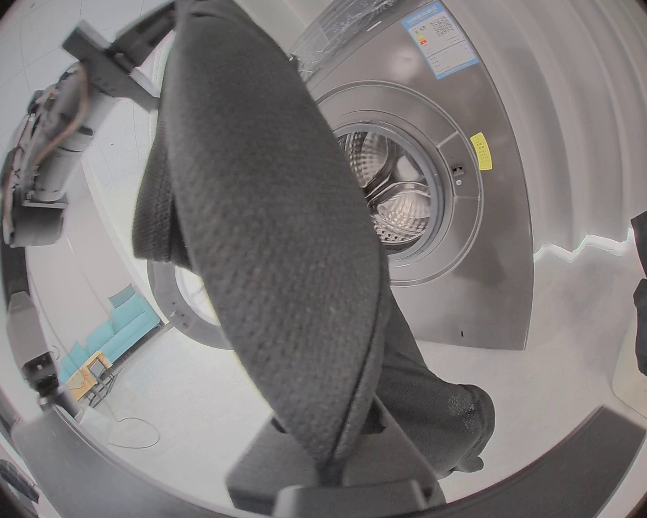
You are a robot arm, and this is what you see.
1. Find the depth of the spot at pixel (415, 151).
11.1 inches
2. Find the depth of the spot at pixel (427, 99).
8.6 inches
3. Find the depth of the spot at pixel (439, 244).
13.8 inches
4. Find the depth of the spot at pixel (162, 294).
15.8 inches
